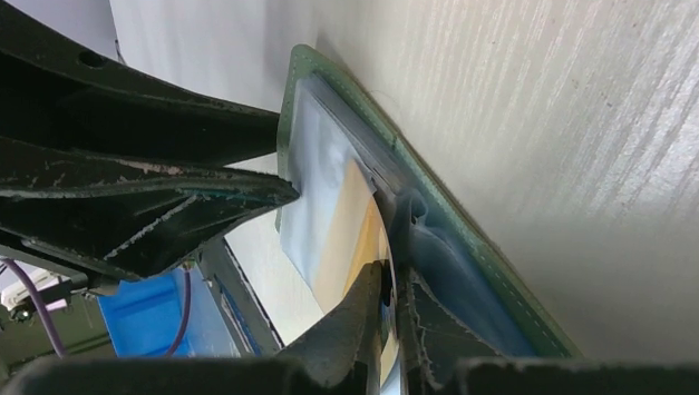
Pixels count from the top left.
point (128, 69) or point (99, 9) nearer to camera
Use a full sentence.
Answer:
Out of point (128, 69) and point (99, 9), closest to the camera is point (128, 69).
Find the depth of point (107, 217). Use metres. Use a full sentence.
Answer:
Seen from the camera, point (107, 217) lies at a depth of 0.20 m.
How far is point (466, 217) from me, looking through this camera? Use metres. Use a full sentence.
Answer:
The estimated depth of point (466, 217) from the camera is 0.13 m.
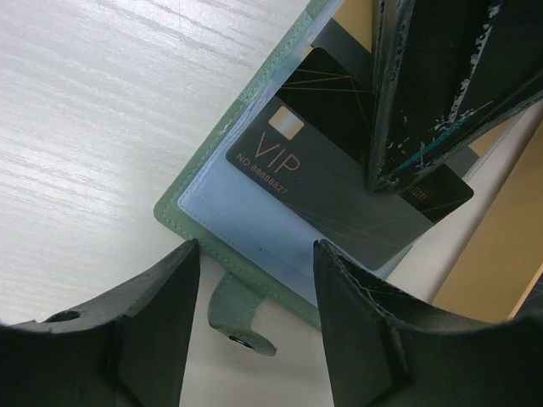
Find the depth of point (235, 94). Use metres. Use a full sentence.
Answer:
Seen from the camera, point (235, 94) lies at a depth of 0.15 m.
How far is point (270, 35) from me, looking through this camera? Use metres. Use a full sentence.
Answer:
The estimated depth of point (270, 35) from the camera is 0.15 m.
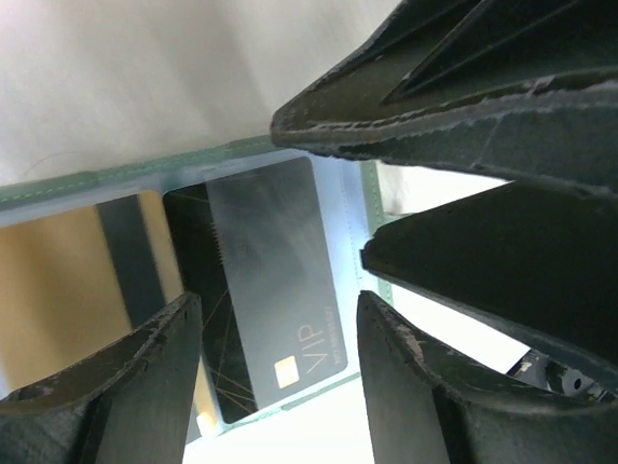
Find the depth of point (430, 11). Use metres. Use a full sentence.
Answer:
Seen from the camera, point (430, 11) lies at a depth of 0.10 m.
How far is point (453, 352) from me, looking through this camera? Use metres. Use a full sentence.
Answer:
The estimated depth of point (453, 352) from the camera is 0.10 m.
